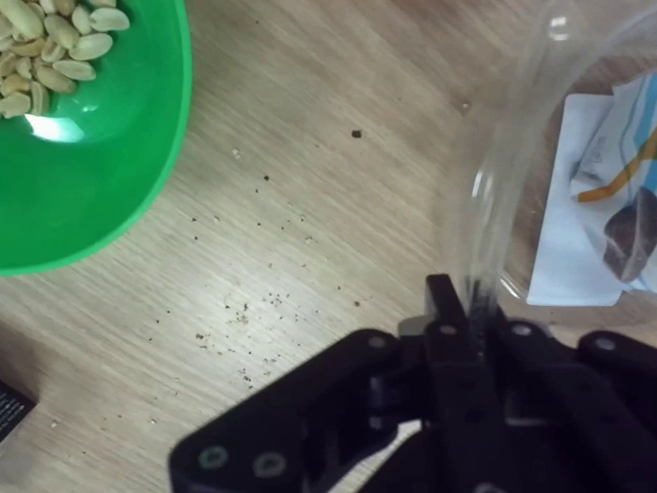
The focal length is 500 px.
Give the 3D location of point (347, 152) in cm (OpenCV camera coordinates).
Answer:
(0.9, -4.2, 22.3)

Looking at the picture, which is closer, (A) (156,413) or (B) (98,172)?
(B) (98,172)

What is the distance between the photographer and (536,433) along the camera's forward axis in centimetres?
9.1

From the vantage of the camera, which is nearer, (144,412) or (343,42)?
(343,42)

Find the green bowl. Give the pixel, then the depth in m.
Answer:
(88,205), 0.198 m

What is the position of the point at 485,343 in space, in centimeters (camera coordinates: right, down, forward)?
(4.3, 2.7, 13.5)

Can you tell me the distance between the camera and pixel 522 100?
0.665 ft

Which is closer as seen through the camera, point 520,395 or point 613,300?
point 520,395

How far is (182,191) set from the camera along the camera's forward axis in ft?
0.796

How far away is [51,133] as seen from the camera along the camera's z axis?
0.229 meters

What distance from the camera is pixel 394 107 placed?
213 millimetres

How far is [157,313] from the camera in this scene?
0.877ft

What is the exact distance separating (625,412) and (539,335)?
36mm

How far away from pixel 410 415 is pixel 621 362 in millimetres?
51

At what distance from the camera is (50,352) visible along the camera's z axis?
0.281 metres

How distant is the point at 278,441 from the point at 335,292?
161 millimetres

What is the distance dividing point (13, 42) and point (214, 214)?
0.102 m

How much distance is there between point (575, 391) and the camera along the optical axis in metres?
0.092
